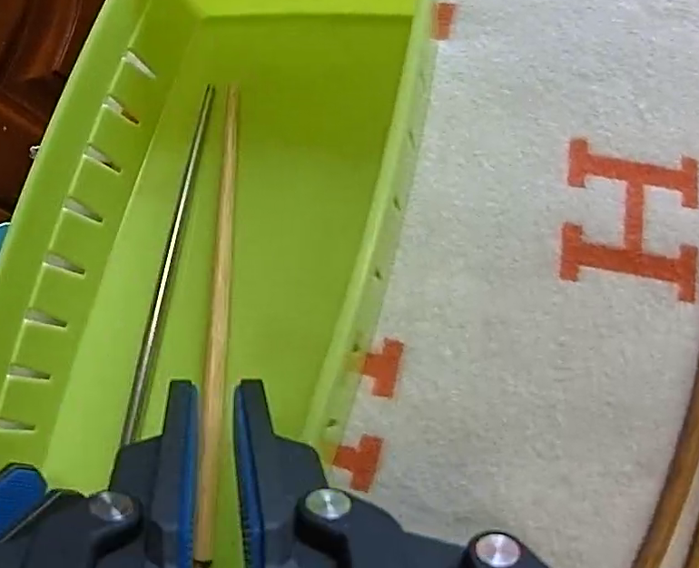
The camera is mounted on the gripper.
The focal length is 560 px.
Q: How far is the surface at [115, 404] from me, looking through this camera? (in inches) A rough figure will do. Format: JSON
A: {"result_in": 7}
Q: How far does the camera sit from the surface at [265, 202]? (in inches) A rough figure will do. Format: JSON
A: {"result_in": 7}
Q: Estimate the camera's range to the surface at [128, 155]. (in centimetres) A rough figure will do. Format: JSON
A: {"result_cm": 19}
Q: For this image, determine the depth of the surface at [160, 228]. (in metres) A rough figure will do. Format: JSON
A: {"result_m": 0.19}
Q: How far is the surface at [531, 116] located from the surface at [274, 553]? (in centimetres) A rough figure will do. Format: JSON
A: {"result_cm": 15}
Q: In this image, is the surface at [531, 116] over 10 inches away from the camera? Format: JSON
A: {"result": false}
